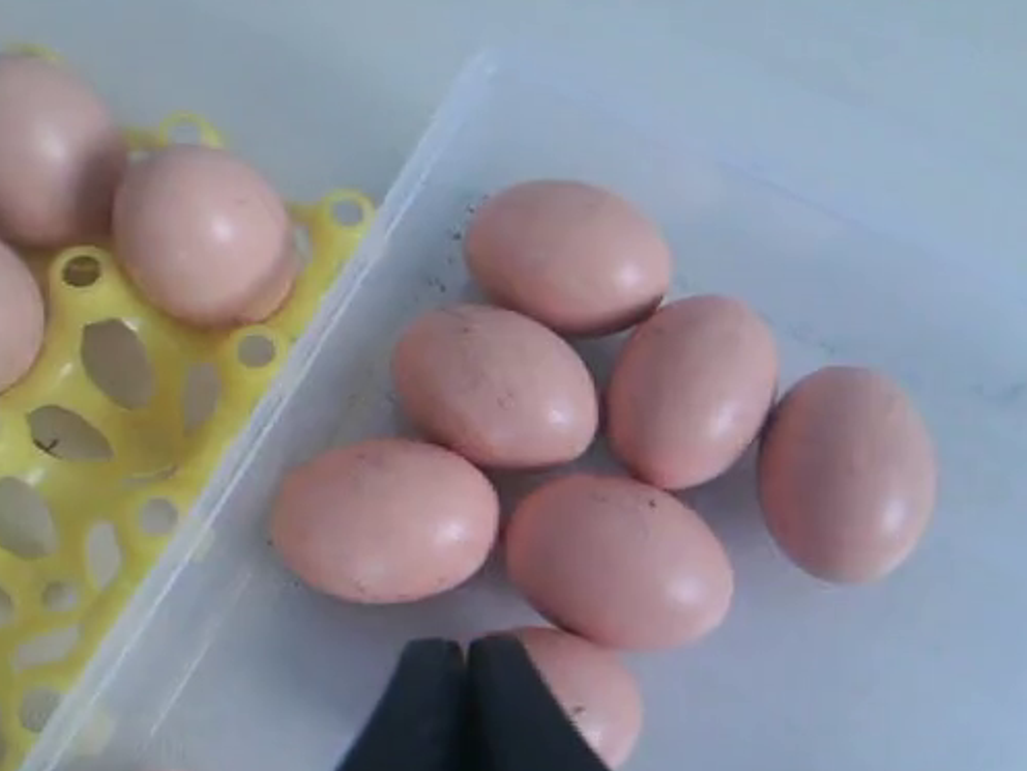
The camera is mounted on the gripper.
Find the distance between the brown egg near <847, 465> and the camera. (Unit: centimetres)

The depth is 25.0 centimetres.

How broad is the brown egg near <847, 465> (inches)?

1.7 inches or so.

